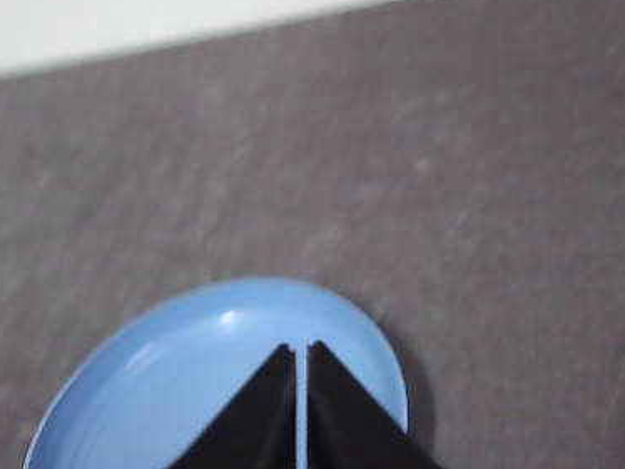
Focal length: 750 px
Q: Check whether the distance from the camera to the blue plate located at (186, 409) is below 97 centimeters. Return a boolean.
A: True
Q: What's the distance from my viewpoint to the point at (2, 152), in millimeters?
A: 704 millimeters
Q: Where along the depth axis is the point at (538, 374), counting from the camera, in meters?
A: 0.387 meters
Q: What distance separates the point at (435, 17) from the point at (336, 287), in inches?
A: 13.2 inches
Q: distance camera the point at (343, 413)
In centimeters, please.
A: 9.8 centimeters
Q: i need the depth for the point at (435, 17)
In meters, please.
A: 0.686 meters
